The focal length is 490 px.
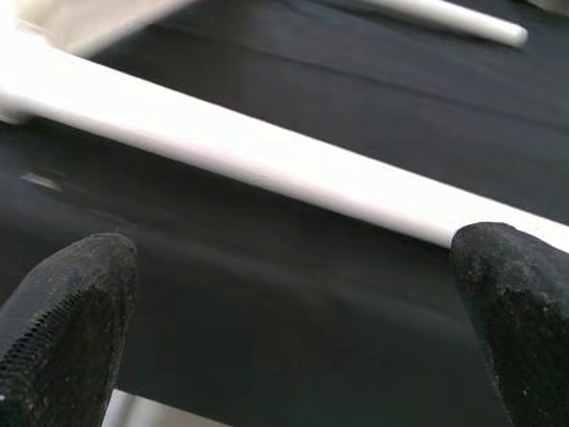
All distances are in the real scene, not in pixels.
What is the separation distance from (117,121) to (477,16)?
0.552 m

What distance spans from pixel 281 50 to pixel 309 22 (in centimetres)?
11.7

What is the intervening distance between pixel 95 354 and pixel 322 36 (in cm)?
49.7

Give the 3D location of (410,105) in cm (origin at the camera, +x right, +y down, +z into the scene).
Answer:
(10.5, -9.1, 41.7)

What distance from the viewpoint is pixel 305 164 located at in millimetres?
216

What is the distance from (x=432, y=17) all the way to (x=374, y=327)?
1.721 feet

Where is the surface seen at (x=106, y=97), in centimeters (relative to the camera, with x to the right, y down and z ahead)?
(-8.0, -5.2, 21.3)

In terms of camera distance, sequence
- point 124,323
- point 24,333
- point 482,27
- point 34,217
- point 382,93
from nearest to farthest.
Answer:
point 24,333
point 124,323
point 34,217
point 382,93
point 482,27

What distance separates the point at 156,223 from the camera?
0.214m

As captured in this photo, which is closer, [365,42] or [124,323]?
[124,323]

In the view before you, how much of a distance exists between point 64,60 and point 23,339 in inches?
7.53

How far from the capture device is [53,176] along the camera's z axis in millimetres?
219

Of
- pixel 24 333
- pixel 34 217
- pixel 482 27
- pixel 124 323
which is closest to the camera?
pixel 24 333

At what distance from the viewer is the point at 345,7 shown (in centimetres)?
64.0

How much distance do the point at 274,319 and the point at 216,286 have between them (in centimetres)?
2.9

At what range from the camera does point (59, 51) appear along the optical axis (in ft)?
0.731

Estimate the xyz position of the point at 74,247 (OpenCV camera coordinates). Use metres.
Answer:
(-0.038, 0.006, 0.087)

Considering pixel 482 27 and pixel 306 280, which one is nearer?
pixel 306 280

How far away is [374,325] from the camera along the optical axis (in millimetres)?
213

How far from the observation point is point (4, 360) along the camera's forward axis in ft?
0.195

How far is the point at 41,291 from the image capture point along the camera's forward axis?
71 mm

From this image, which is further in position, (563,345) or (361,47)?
(361,47)

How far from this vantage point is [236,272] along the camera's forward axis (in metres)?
0.212
